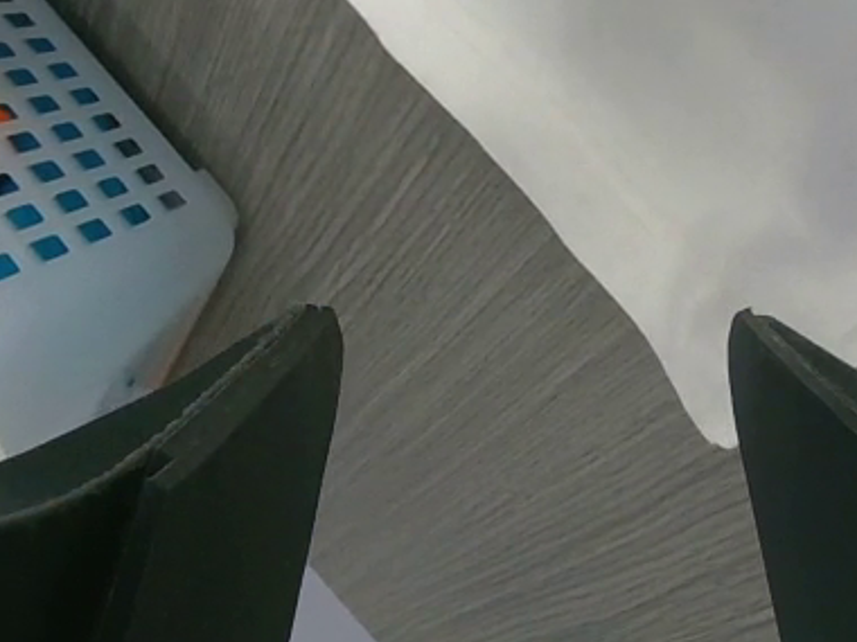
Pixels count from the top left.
- Would the white slatted plastic basket at pixel (32, 253) sit on the right once the photo is rotated through 180 degrees?
= yes
- Pushing the white slatted plastic basket at pixel (32, 253) from its right side in the image, would it travel toward the edge or the middle of the photo?
= the edge
